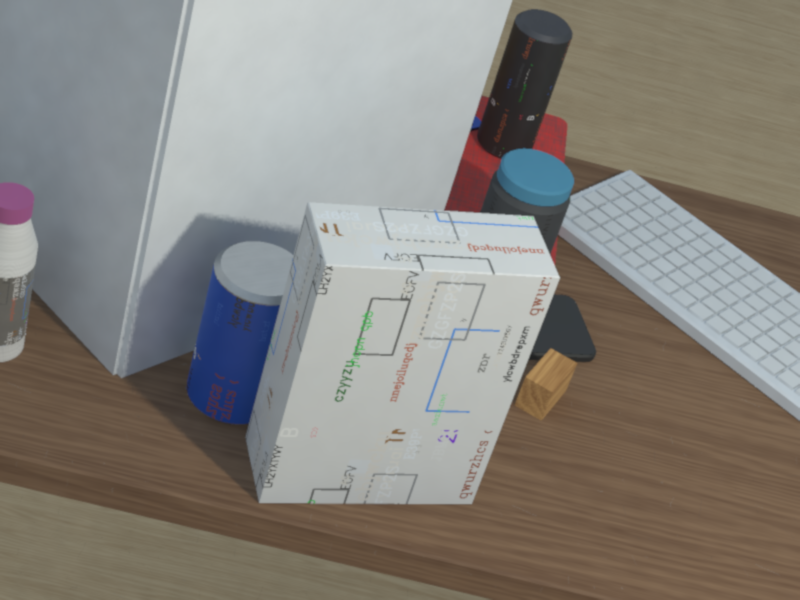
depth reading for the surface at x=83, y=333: 1.25 meters.
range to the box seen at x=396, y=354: 1.11 meters.
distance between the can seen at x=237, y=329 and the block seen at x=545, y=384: 0.26 meters.
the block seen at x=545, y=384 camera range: 1.30 meters.
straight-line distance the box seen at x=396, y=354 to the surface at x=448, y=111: 0.27 meters.
